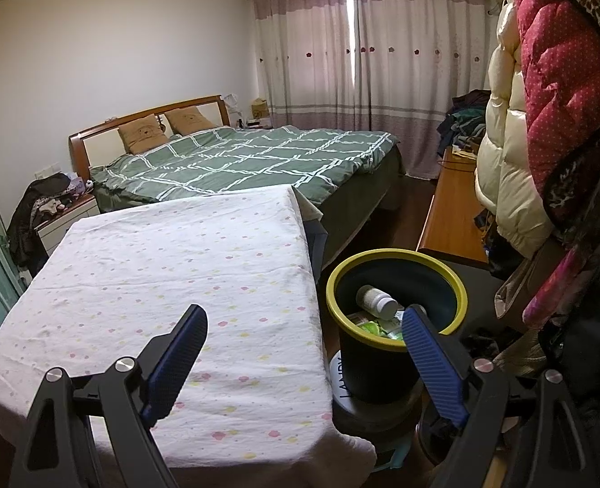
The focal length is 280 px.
From the camera's viewpoint, the farther of the surface at column 304, row 22 and the surface at column 367, row 232 is the surface at column 304, row 22.
The straight-line distance between the surface at column 138, row 84 and the surface at column 165, row 303 is 2.87 m.
In camera coordinates, the surface at column 209, row 143 has a depth of 2.47 m.
The extra depth of the surface at column 138, row 84 over the surface at column 165, row 303 is 1.76 m.
The depth of the surface at column 408, row 232 is 2.03 m.
